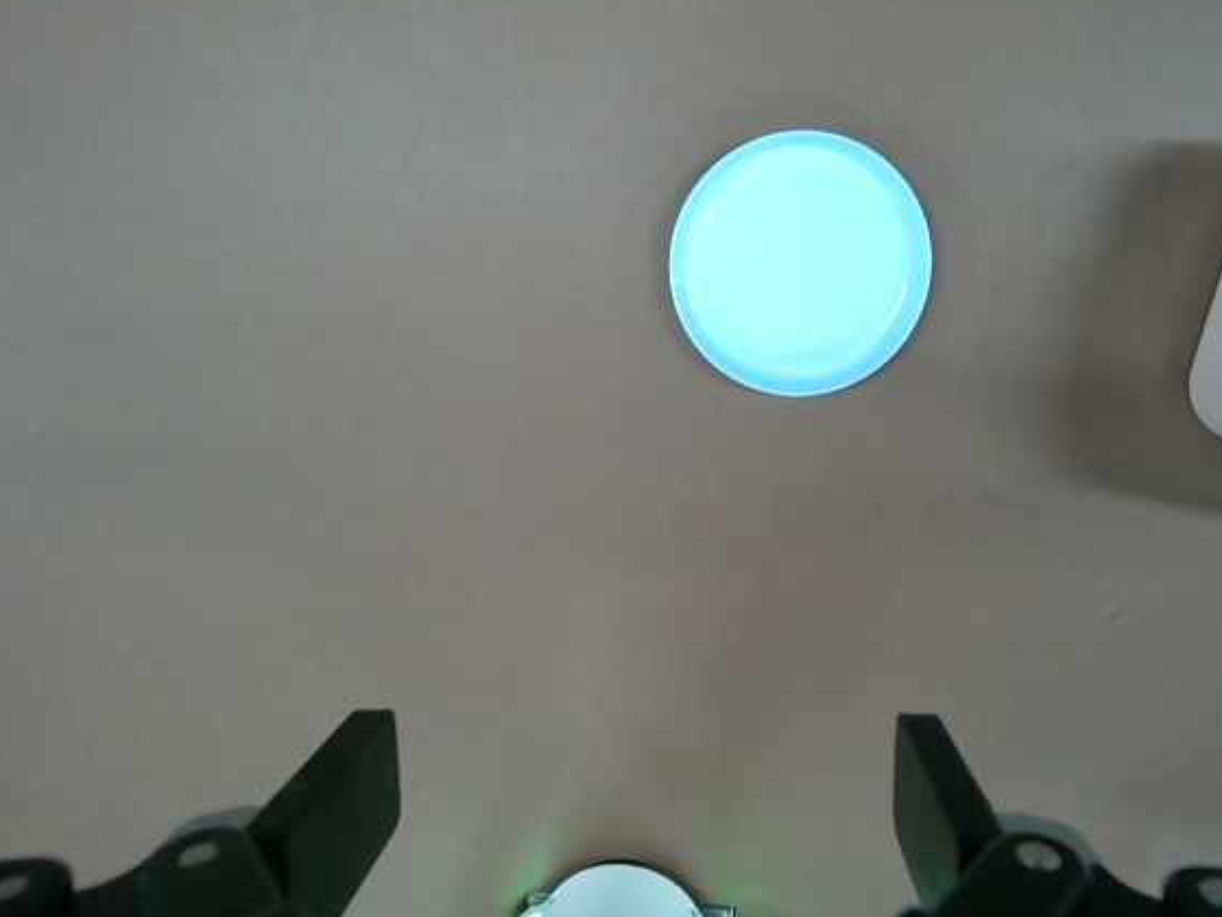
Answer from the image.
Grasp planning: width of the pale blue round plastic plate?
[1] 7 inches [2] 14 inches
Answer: [1]
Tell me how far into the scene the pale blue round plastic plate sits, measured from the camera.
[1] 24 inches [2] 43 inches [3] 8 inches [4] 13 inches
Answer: [1]
